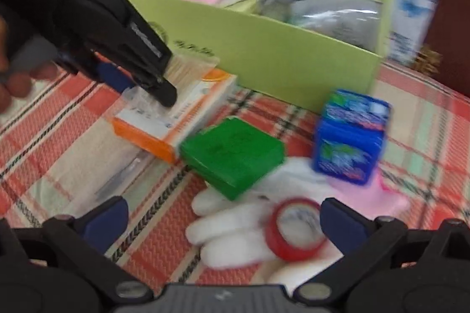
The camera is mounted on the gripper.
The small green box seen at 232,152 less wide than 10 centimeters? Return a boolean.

True

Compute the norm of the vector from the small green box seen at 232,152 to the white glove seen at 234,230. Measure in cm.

6.0 centimeters.

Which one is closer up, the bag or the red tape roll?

The red tape roll.

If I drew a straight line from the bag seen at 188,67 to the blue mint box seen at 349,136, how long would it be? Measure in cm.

16.6 centimeters.

